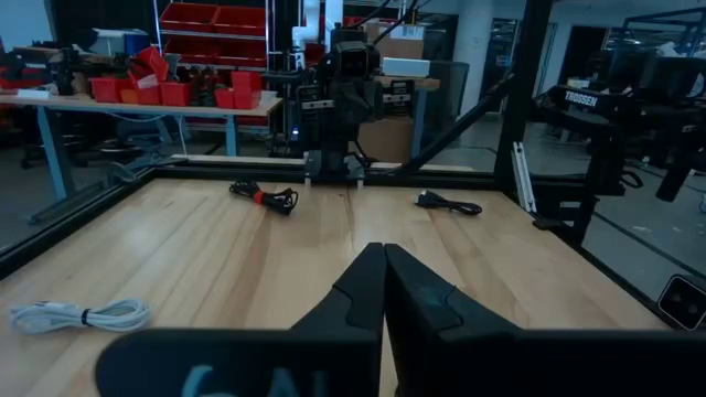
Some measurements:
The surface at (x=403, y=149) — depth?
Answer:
8.4 ft
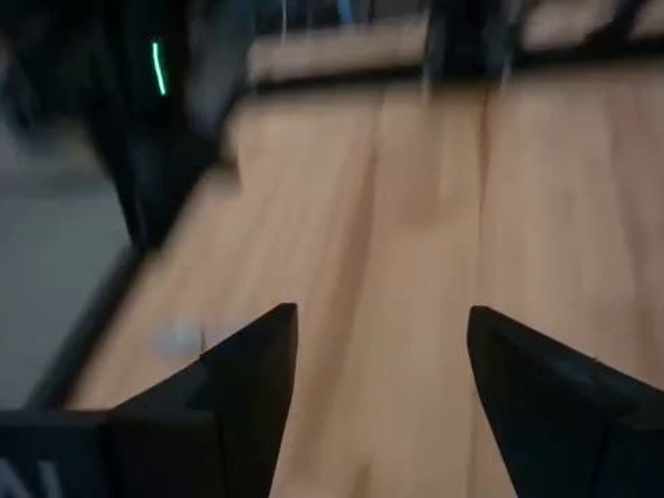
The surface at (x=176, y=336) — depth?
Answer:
1.5 ft
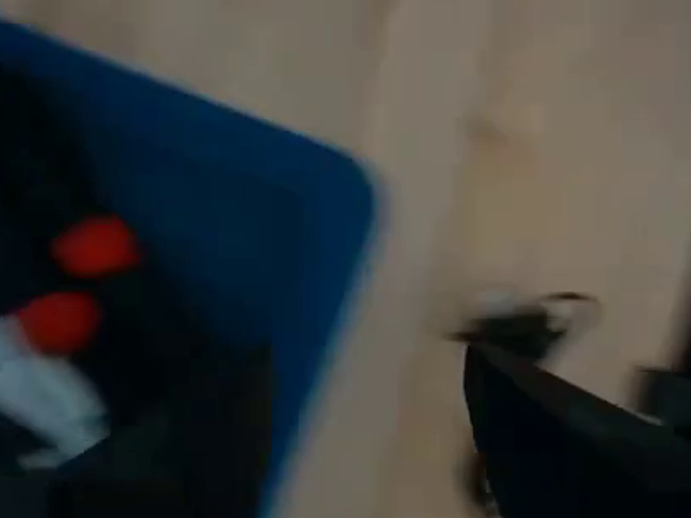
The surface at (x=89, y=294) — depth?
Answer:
0.6 ft
